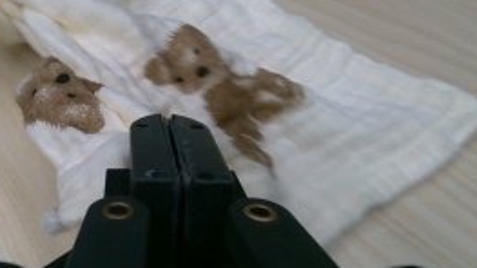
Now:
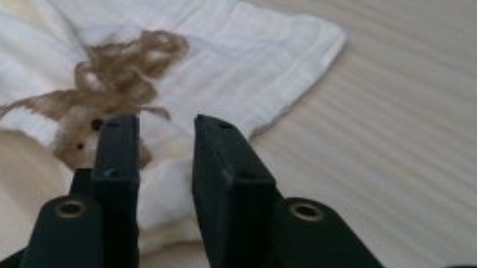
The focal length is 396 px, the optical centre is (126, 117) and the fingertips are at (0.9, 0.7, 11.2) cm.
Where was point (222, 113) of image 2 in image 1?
[331, 177]
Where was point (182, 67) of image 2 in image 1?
[293, 118]
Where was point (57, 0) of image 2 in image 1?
[152, 27]
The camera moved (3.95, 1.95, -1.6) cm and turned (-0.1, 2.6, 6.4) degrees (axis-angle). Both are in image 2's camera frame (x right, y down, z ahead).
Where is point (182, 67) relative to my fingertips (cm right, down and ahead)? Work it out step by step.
Match in image 1: (293, 118)
Lens distortion: small
With the camera's turn undone = (293, 118) rotated by (0.1, -2.6, -6.4) degrees = (271, 100)
Disparity in x = 271 - 182 = 89 px
Pixels from centre = 271 - 126 = 145 px
Depth = (focal length * move right - pixels from centre * move ahead) / disparity = (396 * 3.95 - 145 * (-1.6)) / 89 = (1564.2 - (-232)) / 89 = 1796.2 / 89 = 20.2 cm
Right of the camera = (x - centre x) * depth / focal length = (182 - 126) * 20.2 / 396 = 2.9 cm
Down from the camera = (y - centre y) * depth / focal length = (67 - 117) * 20.2 / 396 = -2.6 cm
Offset = (right, down, depth) - fingertips = (2.9, -2.6, 20.2) - (0.9, 0.7, 11.2) = (2.0, -3.3, 9.0) cm
Between the fingers? no
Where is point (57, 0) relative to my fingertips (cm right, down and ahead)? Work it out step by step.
Match in image 1: (152, 27)
Lens distortion: small
With the camera's turn undone = (152, 27) rotated by (0.1, -2.6, -6.4) degrees = (124, 25)
Disparity in x = 124 - 57 = 67 px
Pixels from centre = 124 - 126 = -2 px
Depth = (focal length * move right - pixels from centre * move ahead) / disparity = (396 * 3.95 - (-2) * (-1.6)) / 67 = (1564.2 - 3.2) / 67 = 1561 / 67 = 23.3 cm
Right of the camera = (x - centre x) * depth / focal length = (57 - 126) * 23.3 / 396 = -4.1 cm
Down from the camera = (y - centre y) * depth / focal length = (0 - 117) * 23.3 / 396 = -6.9 cm
Offset = (right, down, depth) - fingertips = (-4.1, -6.9, 23.3) - (0.9, 0.7, 11.2) = (-5.0, -7.6, 12.1) cm
Between the fingers? no
